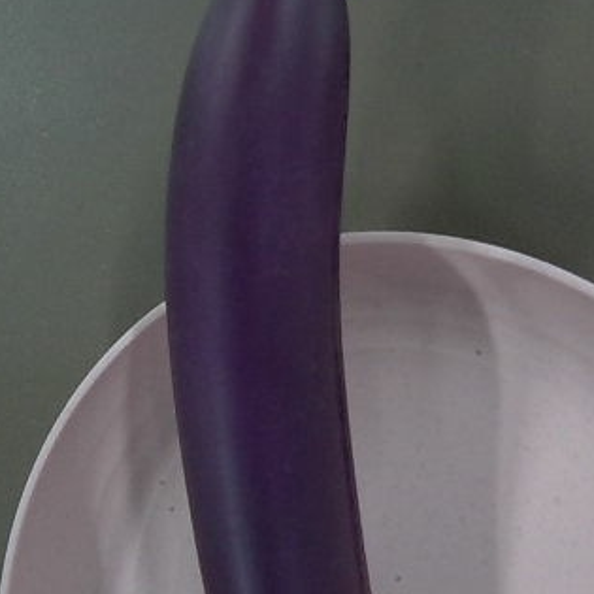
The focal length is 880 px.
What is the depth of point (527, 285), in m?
0.21
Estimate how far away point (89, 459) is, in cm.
24.4
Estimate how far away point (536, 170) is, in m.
0.24
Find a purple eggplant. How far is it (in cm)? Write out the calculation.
Pixel: (261, 121)
Opposite edges: (169, 310), (338, 302)
Apparent size = √((338 − 169)² + (310 − 302)²) = 169 px
Real size ≈ 3.8 cm
Depth = focal length × real size ÷ apparent size = 880 × 3.8 ÷ 169 = 19.8 cm
